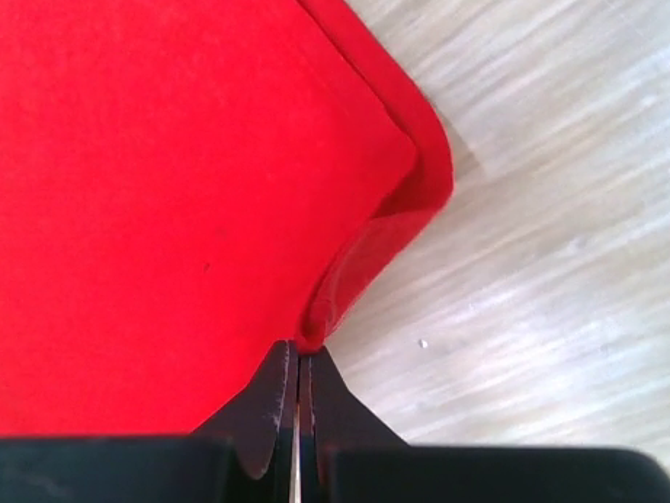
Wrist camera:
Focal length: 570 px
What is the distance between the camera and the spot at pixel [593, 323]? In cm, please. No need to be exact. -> Around 24 cm.
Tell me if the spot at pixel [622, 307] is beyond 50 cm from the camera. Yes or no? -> no
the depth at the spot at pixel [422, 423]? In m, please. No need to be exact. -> The spot at pixel [422, 423] sits about 0.28 m away.
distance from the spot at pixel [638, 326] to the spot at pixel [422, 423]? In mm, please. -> approx 109 mm
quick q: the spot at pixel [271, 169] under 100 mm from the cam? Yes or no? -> no
